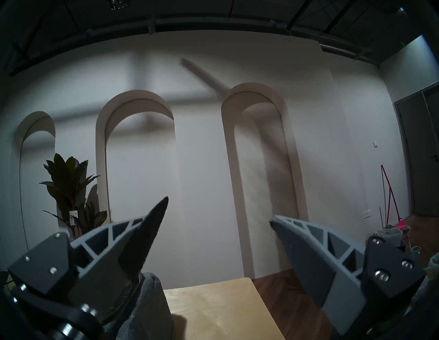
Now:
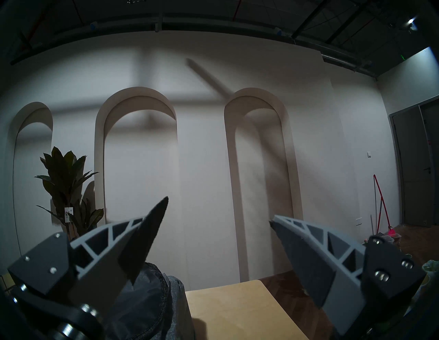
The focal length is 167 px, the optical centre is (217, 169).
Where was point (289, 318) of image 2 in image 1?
[271, 318]
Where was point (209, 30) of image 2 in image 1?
[203, 28]
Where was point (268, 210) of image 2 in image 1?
[271, 206]
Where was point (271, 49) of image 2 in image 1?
[267, 42]
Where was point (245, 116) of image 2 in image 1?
[243, 112]
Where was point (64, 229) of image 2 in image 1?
[70, 231]
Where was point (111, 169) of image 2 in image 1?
[113, 172]
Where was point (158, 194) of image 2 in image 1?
[159, 195]
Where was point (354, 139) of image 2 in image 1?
[359, 130]
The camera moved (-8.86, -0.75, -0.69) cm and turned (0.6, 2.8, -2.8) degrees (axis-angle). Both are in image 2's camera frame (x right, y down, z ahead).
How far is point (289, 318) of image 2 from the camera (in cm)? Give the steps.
In image 1: (271, 318)
Lens distortion: too large to triangulate
Depth: about 36.1 cm
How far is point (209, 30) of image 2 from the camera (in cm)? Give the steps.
In image 1: (203, 28)
Lens distortion: too large to triangulate
Depth: about 192.8 cm
